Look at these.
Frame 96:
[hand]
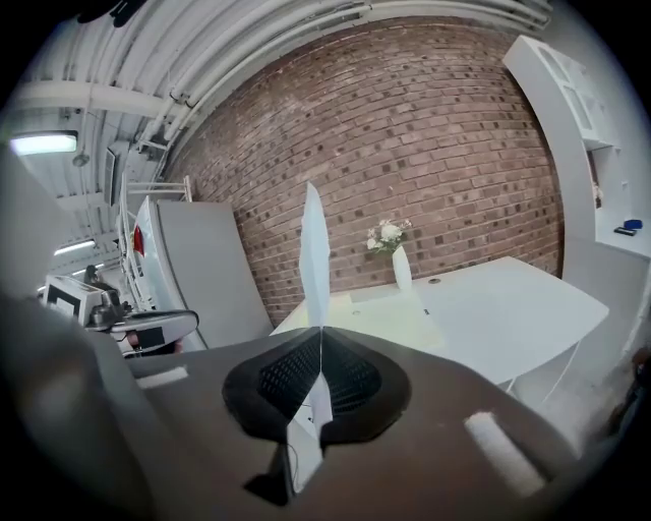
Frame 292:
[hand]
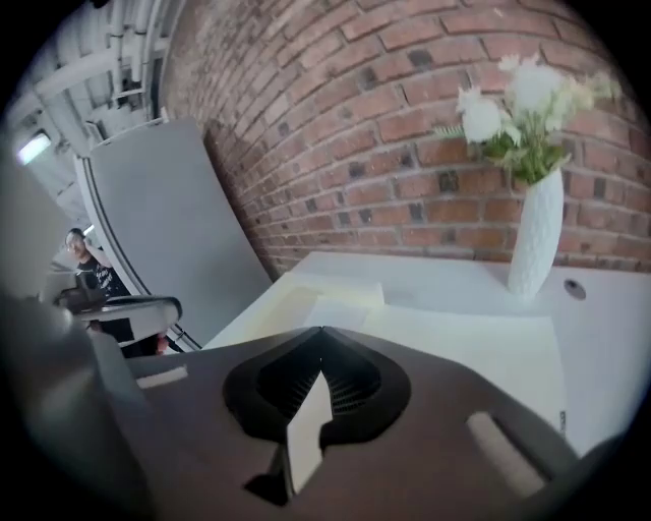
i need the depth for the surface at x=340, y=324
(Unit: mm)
268 mm
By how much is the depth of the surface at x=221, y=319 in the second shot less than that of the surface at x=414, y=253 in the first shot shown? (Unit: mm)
121 mm
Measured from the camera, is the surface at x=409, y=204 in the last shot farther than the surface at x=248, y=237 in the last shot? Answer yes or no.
no
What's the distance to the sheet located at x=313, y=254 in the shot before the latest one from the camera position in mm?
122 mm
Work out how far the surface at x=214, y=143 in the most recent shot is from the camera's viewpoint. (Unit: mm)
557 mm
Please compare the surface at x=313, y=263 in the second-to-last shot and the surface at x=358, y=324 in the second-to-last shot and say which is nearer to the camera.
the surface at x=313, y=263 in the second-to-last shot
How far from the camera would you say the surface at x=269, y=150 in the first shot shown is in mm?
843 mm
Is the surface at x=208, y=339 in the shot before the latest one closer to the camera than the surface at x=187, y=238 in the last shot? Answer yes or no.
no
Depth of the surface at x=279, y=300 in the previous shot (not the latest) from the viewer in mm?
1080 mm
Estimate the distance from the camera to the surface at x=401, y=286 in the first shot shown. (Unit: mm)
675 mm
